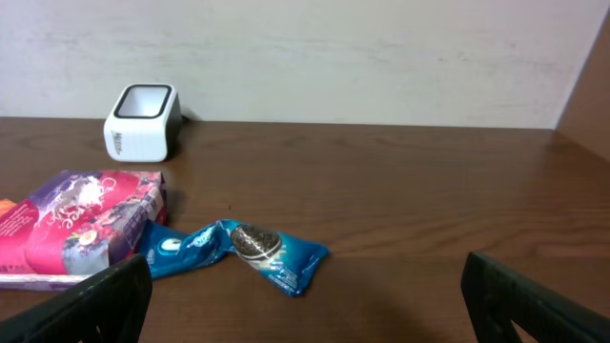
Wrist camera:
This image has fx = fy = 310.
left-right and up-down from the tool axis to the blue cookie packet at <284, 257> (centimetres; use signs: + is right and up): -1.6, -11.1
